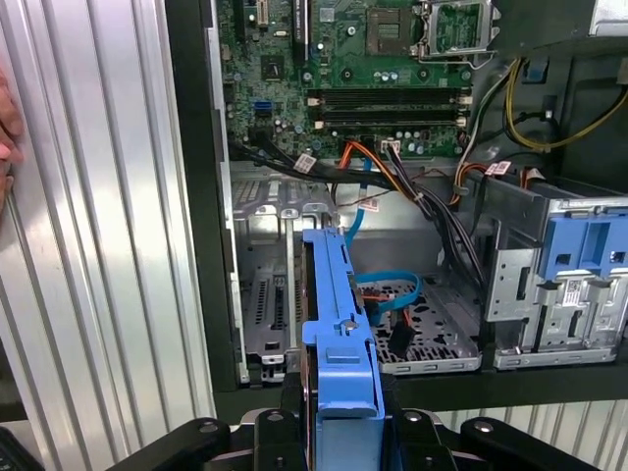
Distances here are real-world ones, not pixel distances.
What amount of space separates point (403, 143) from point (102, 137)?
0.31 meters

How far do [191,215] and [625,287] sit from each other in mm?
337

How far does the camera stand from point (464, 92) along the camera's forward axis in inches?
14.96

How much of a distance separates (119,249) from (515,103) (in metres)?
0.46

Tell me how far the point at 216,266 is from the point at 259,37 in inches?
9.00

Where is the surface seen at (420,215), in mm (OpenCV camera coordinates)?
(125, -30, 449)

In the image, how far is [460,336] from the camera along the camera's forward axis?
1.169 ft

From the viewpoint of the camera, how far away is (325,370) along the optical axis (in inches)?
5.09

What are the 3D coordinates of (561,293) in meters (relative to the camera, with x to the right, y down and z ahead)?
(0.197, 0.042, 0.304)

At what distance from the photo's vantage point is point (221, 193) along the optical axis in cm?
25.2

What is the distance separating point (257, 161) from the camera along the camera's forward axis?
34.9 centimetres

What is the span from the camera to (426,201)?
14.40 inches

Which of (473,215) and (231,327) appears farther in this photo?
(473,215)

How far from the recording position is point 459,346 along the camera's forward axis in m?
0.35

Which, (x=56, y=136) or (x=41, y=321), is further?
(x=41, y=321)

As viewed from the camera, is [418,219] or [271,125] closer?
[271,125]

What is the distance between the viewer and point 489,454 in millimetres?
103
